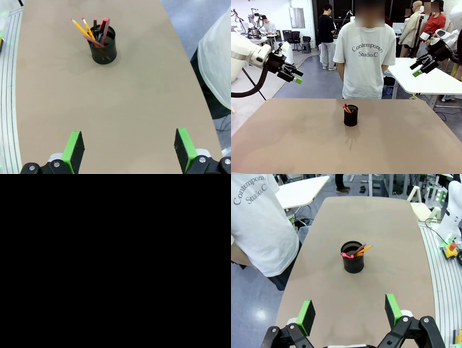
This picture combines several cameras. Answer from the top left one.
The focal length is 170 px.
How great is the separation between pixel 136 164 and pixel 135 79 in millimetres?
250

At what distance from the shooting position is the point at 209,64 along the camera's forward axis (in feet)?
1.909

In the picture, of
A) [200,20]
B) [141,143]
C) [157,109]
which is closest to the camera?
[141,143]

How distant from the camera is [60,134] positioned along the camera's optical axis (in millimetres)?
477

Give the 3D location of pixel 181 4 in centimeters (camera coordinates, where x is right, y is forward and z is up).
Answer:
(82.1, 189.4, 104.2)

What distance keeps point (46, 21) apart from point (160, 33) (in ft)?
1.490

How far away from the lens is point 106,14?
628mm

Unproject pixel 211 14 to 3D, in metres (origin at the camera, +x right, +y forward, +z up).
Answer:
(1.208, 1.824, 0.911)

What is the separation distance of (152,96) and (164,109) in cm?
5.5

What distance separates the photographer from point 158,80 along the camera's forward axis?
522mm

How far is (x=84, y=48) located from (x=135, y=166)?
15.90 inches

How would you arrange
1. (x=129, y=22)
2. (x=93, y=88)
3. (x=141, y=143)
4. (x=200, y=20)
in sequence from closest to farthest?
(x=141, y=143) < (x=93, y=88) < (x=129, y=22) < (x=200, y=20)

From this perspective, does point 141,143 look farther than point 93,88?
No

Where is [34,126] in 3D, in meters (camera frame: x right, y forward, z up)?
(-0.253, 0.488, -0.121)

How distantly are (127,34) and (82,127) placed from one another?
0.345m

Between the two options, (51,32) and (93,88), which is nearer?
(93,88)

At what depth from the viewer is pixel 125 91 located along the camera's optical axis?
0.515 meters

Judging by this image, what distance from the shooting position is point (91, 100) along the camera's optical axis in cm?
51.0

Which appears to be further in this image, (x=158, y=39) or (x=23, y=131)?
(x=158, y=39)

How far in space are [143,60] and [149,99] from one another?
0.132m

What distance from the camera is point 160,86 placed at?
516mm

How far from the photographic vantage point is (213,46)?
0.540 metres

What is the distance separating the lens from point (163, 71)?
533mm
